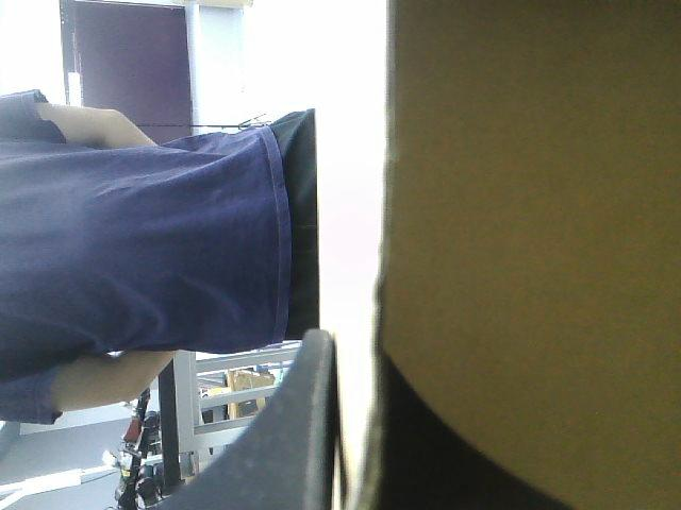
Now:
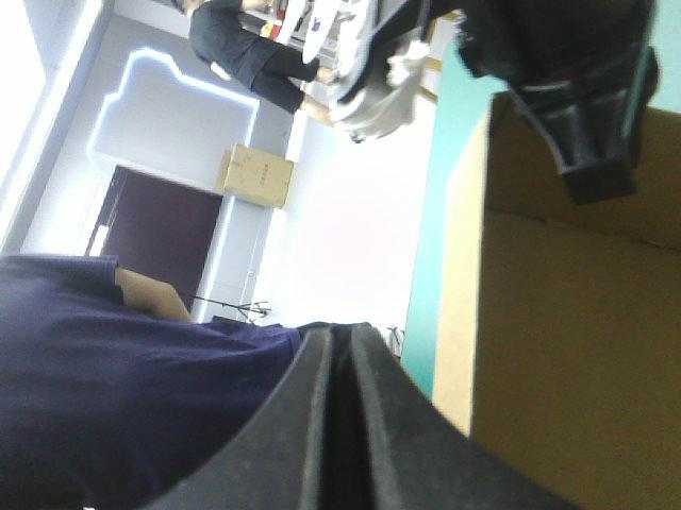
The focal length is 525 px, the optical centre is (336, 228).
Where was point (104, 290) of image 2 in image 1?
[35, 129]
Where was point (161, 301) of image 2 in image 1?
[108, 129]
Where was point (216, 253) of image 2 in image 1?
[198, 73]
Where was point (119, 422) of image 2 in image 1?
[92, 265]
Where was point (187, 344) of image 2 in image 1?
[145, 169]
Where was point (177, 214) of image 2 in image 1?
[142, 38]
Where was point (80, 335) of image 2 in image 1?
[18, 184]
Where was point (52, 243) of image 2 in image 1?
hidden
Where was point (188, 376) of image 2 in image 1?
[153, 202]
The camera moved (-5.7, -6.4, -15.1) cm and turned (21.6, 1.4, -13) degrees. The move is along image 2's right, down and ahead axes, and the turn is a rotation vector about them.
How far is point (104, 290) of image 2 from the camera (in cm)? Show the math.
Same point in image 1: (35, 129)
Lens distortion: small
Corrected for the turn = (35, 129) rotated by (-21.6, -1.4, 13) degrees = (32, 261)
Parallax in x = 32 - 104 = -72 px
Pixels from centre = 32 - 336 = -304 px
Depth = (focal length * move right - pixels from centre * move ahead) / parallax = (525 * (-5.7) - (-304) * (-15.1)) / (-72) = (-2992.5 - 4590.4) / (-72) = -7582.9 / (-72) = 105.3 cm
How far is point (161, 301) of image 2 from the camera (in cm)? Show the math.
Same point in image 1: (108, 129)
Lens distortion: small
Corrected for the turn = (108, 129) rotated by (-21.6, -1.4, 13) degrees = (102, 277)
Parallax in x = 102 - 161 = -59 px
Pixels from centre = 102 - 336 = -234 px
Depth = (focal length * move right - pixels from centre * move ahead) / parallax = (525 * (-5.7) - (-234) * (-15.1)) / (-59) = (-2992.5 - 3533.4) / (-59) = -6525.9 / (-59) = 110.6 cm
